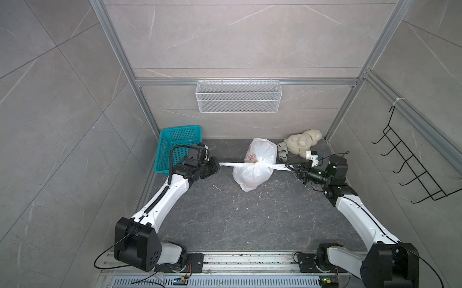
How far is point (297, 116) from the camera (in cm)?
113.4
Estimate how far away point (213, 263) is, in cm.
76.5
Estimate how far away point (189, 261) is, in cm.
74.6
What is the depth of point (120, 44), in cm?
79.9
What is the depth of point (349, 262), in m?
0.534
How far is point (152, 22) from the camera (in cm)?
74.4
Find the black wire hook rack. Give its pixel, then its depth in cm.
(420, 174), 63.8 cm
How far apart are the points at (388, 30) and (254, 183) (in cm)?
87.5
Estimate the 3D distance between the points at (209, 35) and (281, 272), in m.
1.072
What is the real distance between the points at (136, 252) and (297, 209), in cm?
74.7
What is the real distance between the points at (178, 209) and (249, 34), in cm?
90.3
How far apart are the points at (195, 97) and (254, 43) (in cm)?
37.0
